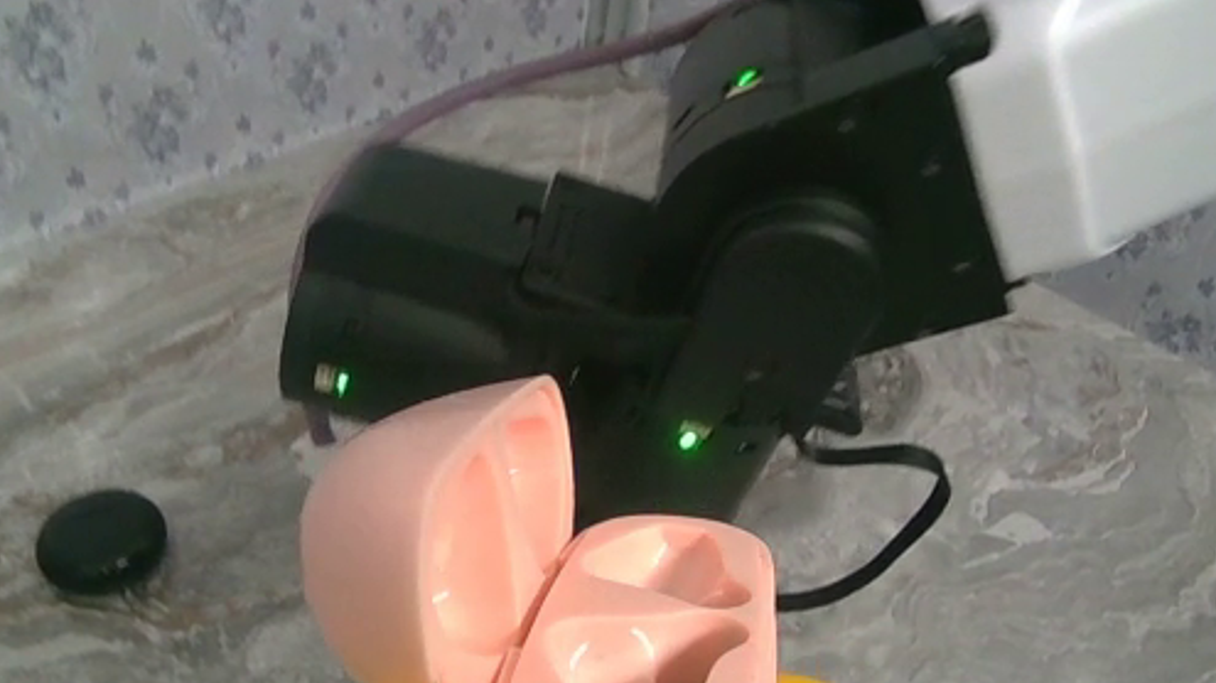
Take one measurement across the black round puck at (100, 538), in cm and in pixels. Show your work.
Real size ≈ 4.3 cm
Opposite edges: (100, 492), (100, 593)
Size in pixels = 593 − 492 = 101 px
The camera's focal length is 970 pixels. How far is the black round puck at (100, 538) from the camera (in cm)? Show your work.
Distance from the camera = focal length × real size ÷ size in pixels = 970 × 4.3 ÷ 101 = 41.3 cm
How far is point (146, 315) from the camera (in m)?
0.523
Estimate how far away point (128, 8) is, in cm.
54.7
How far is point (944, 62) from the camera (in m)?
0.156
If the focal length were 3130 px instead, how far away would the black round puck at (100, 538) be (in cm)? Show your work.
Distance from the camera = focal length × real size ÷ size in pixels = 3130 × 4.3 ÷ 101 = 133.3 cm
